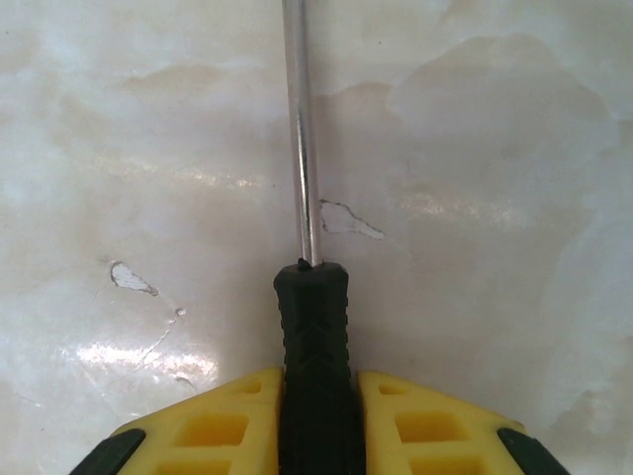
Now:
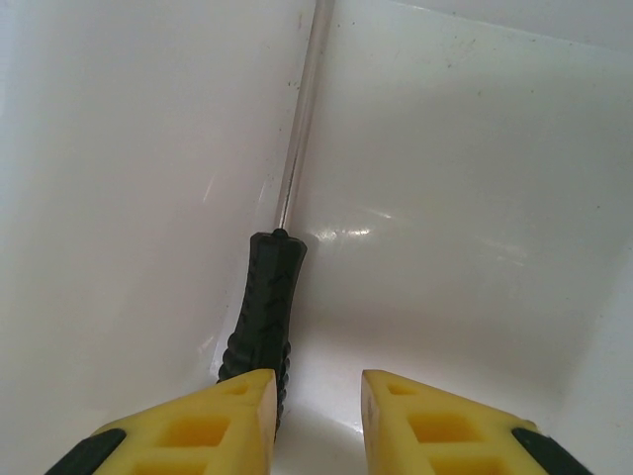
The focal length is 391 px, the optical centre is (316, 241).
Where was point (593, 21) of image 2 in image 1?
out of view
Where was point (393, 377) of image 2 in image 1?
on the gripper
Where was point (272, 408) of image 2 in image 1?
on the gripper
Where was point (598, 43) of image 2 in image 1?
out of view
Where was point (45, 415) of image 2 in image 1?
out of view
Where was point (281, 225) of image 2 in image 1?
moved
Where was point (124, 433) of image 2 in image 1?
on the gripper
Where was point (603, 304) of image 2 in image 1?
out of view
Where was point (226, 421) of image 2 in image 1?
on the gripper
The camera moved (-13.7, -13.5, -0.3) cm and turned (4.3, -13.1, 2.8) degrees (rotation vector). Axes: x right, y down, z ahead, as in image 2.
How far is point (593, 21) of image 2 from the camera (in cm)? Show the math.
In image 1: out of view, so can't triangulate
Depth by eye: about 9.3 cm
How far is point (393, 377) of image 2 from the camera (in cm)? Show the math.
In image 1: it moves with the camera, so can't triangulate
Depth by eye: about 8.4 cm
